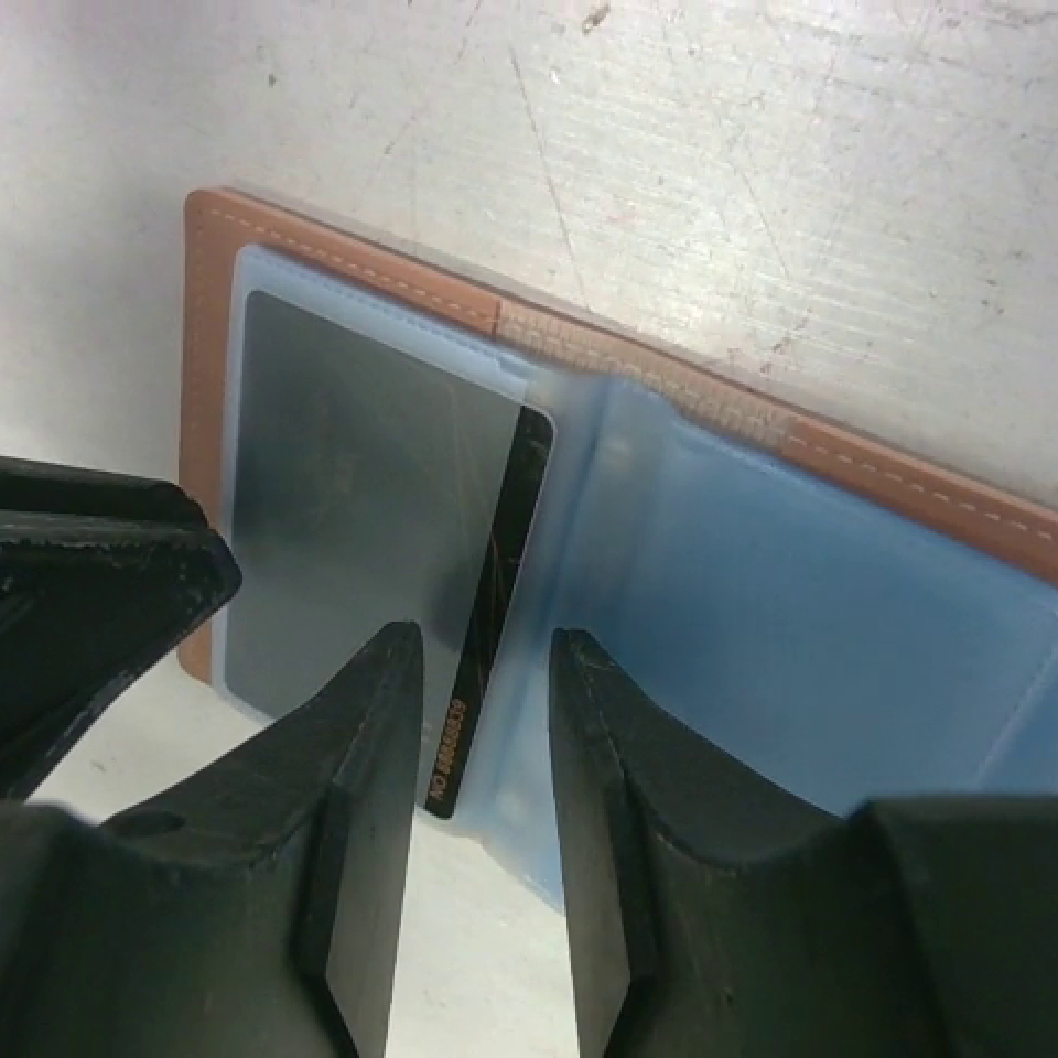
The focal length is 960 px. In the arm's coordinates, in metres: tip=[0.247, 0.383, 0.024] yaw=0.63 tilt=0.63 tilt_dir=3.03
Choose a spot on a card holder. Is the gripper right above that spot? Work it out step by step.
Card holder: pixel (889, 666)
Spot straight below the gripper: (505, 622)
Offset right in the image ≈ 0.058 m
Offset up in the image ≈ 0.011 m (measured in the arm's xy plane; from this camera angle, the point appears below the landing spot)
Image right, in the arm's axes = (cos(yaw), sin(yaw)) = (cos(0.63), sin(0.63)) = (0.808, 0.589)
Image up, in the arm's axes = (-sin(yaw), cos(yaw)) = (-0.589, 0.808)
Move = offset right * image right + offset up * image up = 0.058 * (0.808, 0.589) + 0.011 * (-0.589, 0.808) = (0.040, 0.043) m
Target = tip + move = (0.247, 0.383) + (0.040, 0.043) = (0.287, 0.426) m
Distance to move = sqrt(0.040^2 + 0.043^2) = 0.059 m
Lined up (within 0.02 m)? 0.059 >= 0.02, so no
